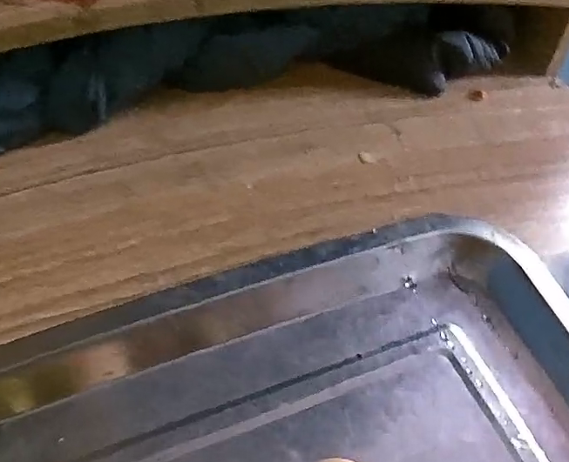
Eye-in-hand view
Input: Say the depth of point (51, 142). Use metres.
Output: Approximately 0.289 m.
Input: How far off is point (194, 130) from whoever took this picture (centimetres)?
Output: It's roughly 30.2 cm from the lens.
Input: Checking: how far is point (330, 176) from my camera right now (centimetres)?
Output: The depth is 29.1 cm.
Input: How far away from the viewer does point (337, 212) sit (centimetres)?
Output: I'd say 27.6 cm.
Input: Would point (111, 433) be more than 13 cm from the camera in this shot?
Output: Yes.
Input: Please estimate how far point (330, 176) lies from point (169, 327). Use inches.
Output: ~4.4 in
